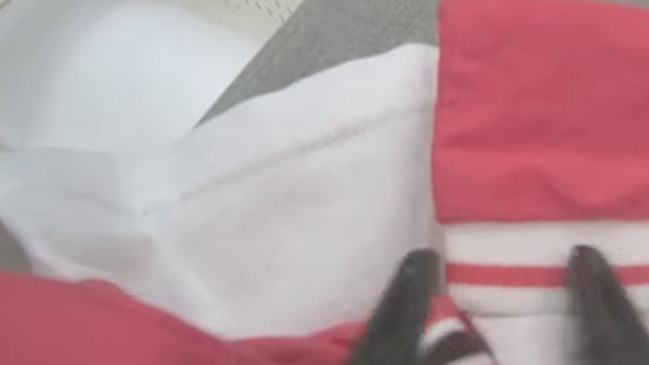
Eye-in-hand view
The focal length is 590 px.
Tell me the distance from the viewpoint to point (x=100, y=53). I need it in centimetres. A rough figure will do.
~58cm
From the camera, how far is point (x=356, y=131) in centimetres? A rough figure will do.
~14cm
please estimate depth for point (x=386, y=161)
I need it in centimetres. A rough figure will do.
~14cm
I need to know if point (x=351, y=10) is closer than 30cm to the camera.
yep
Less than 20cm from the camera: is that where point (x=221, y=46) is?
nope
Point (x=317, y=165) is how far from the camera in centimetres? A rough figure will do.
~14cm
